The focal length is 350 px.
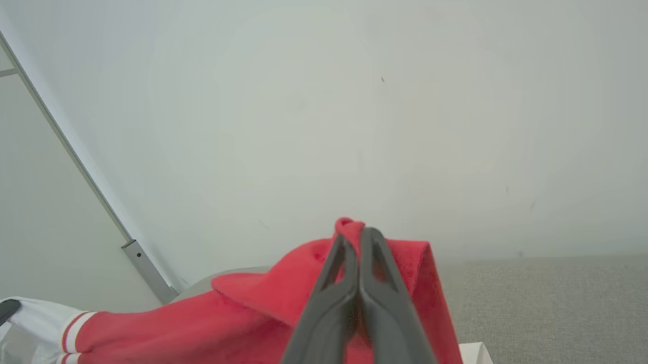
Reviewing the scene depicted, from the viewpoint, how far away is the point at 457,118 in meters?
0.50

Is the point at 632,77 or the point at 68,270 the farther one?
the point at 68,270

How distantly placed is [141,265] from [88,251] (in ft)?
0.46

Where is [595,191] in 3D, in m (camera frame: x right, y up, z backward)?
(0.377, -0.012, -0.440)

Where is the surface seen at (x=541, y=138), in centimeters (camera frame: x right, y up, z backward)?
(30.0, 6.1, -45.1)

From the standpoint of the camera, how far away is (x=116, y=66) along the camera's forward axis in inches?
33.34

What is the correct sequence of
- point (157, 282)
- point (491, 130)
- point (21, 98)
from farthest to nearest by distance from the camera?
point (157, 282) > point (21, 98) > point (491, 130)

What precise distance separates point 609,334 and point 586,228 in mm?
268

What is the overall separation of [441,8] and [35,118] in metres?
1.03

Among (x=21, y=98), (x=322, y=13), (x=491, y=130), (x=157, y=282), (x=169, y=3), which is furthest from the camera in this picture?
(x=157, y=282)

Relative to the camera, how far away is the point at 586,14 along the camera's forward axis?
1.233 ft

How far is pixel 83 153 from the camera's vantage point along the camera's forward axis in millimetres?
1044

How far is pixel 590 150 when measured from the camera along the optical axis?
1.392 ft

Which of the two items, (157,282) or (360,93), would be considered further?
(157,282)

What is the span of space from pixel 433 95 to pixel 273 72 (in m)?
0.28

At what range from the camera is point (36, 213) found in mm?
951

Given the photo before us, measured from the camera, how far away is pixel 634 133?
0.39m

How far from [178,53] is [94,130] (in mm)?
432

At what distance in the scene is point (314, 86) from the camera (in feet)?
1.98

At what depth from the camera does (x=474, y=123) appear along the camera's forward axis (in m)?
0.49

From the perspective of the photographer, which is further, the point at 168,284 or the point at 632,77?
the point at 168,284

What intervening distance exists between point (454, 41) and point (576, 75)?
160 millimetres

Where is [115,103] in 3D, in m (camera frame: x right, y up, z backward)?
(-0.489, 0.184, -0.905)
